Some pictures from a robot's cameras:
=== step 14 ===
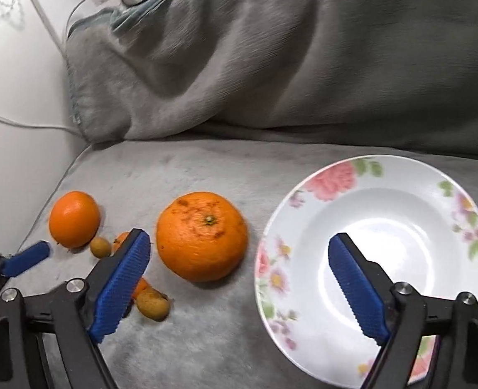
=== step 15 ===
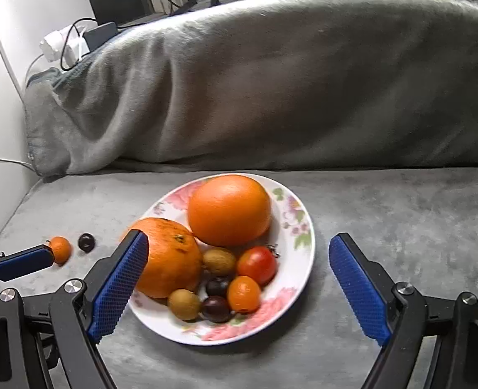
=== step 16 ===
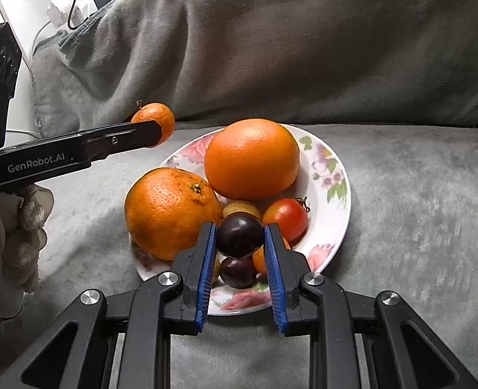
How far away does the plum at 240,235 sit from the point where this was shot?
4.6 inches
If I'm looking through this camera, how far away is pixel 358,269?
6.2 inches
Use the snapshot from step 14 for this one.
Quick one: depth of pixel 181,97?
11.2 inches
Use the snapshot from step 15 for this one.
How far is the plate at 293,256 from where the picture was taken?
7.9 inches
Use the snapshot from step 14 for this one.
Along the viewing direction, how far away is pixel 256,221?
9.1 inches
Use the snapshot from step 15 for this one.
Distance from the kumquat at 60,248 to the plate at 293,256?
11.1 inches
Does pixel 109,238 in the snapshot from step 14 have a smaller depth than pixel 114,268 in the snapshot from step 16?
No
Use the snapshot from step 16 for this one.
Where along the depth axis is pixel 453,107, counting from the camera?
7.3 inches
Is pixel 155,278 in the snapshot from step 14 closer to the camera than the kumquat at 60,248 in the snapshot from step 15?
Yes
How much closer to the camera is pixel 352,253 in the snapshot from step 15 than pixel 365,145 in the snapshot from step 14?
5.7 inches
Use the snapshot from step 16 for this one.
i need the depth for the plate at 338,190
6.8 inches
